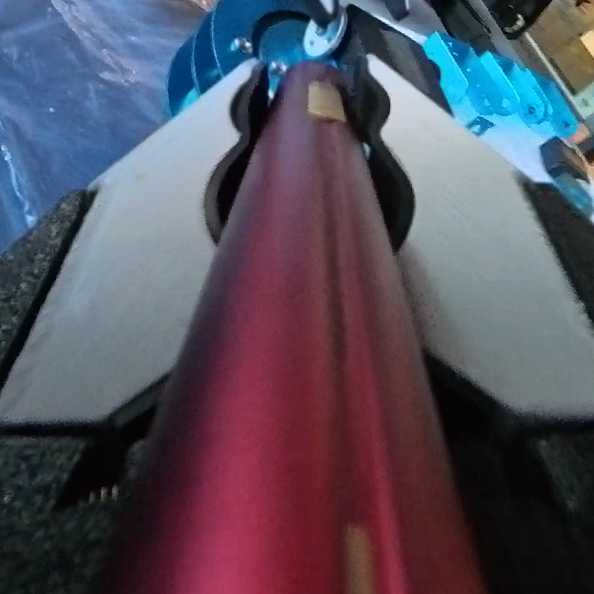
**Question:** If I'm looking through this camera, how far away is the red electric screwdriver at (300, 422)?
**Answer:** 5.4 cm

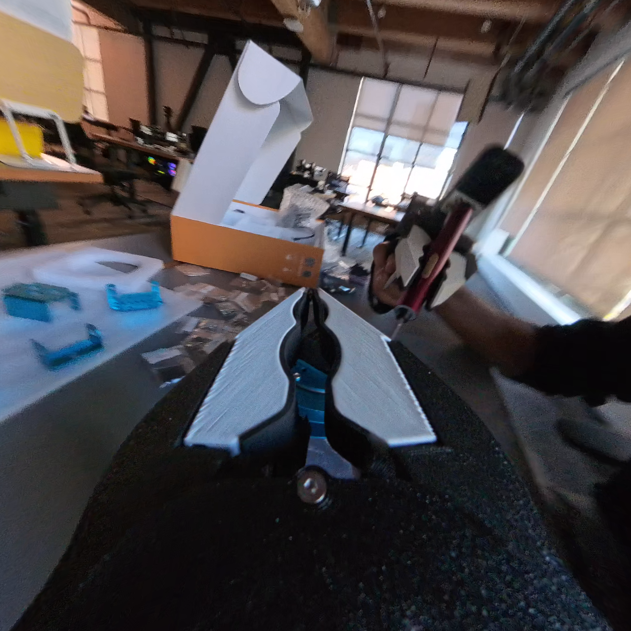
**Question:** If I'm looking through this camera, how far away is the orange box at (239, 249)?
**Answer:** 50.2 cm

